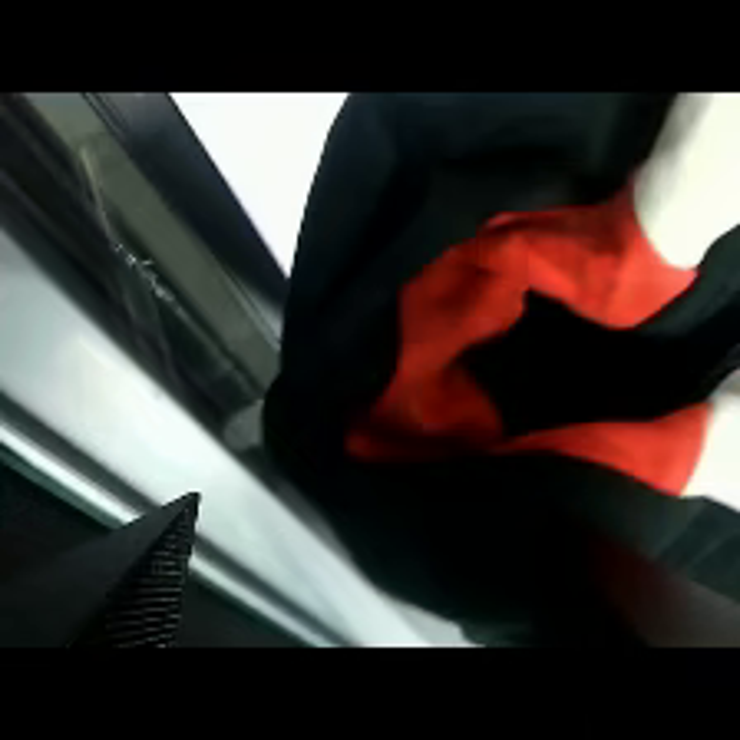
Q: please estimate depth for the spot at pixel (312, 602)
A: 36.9 centimetres
Q: distance from camera to the spot at pixel (338, 592)?
A: 37.2 centimetres
